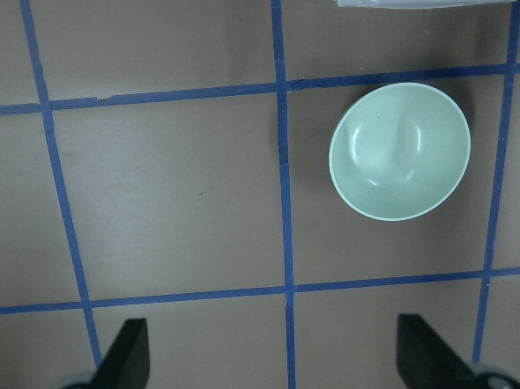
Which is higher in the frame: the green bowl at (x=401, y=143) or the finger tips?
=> The green bowl at (x=401, y=143)
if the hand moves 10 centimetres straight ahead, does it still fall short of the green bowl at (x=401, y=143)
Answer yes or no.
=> Yes
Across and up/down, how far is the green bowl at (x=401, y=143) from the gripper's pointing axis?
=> 16.0 centimetres to the right, 6.4 centimetres up
